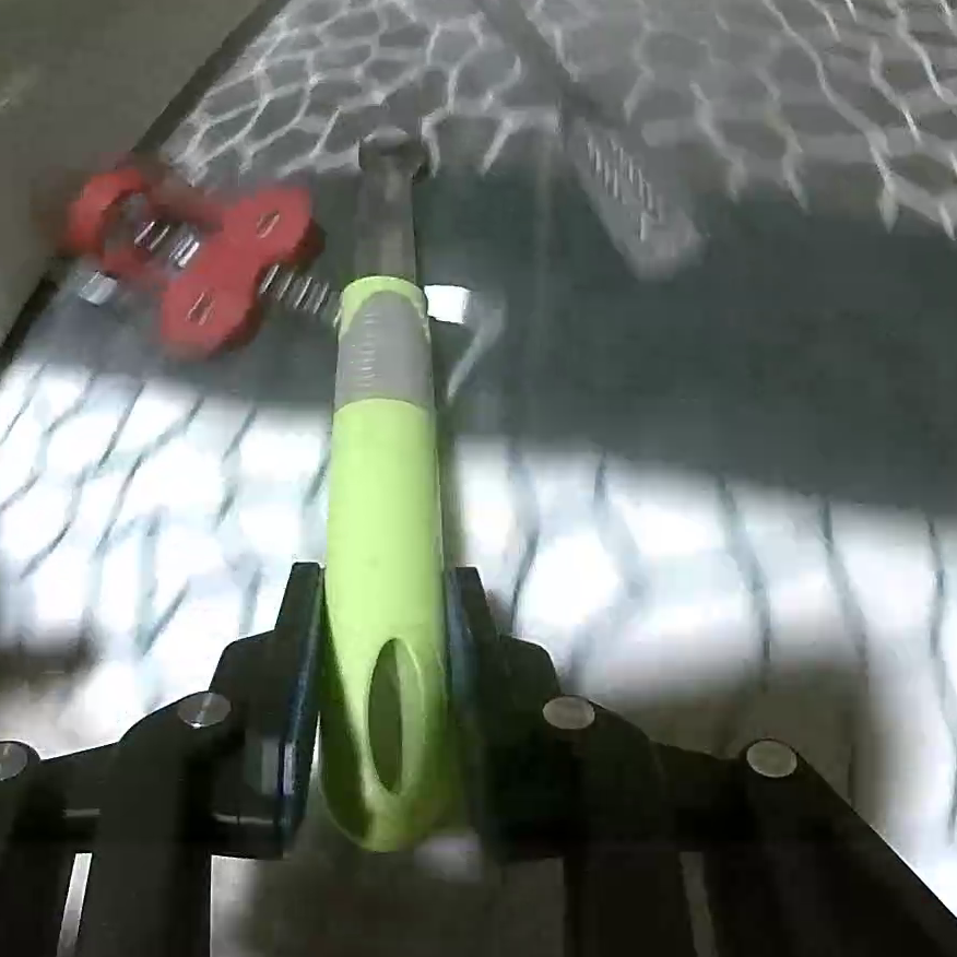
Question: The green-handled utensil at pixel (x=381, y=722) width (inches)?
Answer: 0.8

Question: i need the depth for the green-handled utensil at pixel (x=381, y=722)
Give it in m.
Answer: 0.096

